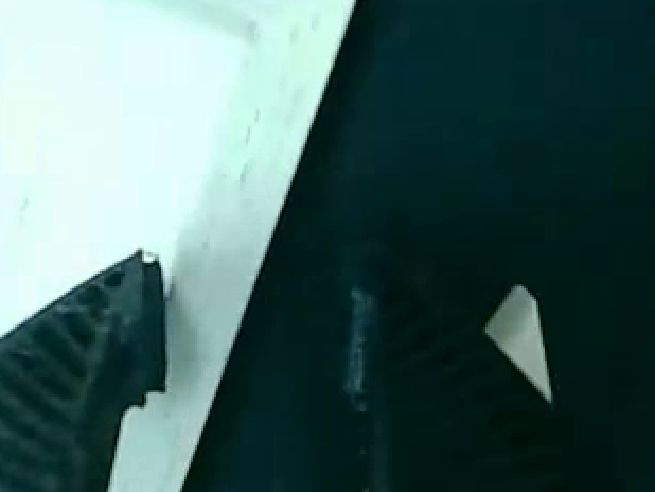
Operator: What depth would a depth sensor at the camera report for the point at <469, 170>?
Robot: 13 cm
Operator: Estimate how far from the lens the point at <240, 423> is.
Robot: 14 cm
Operator: Which one is closer to the lens, the point at <425, 469> or the point at <96, 208>, in this image?
Robot: The point at <425, 469>
Operator: From this vantage point, how far off is the point at <255, 130>?
Robot: 12 cm
Operator: camera to the point at <274, 446> distance pls
Robot: 14 cm
Operator: How far does the point at <81, 433> lie from the point of view of this shot?
Robot: 10 cm
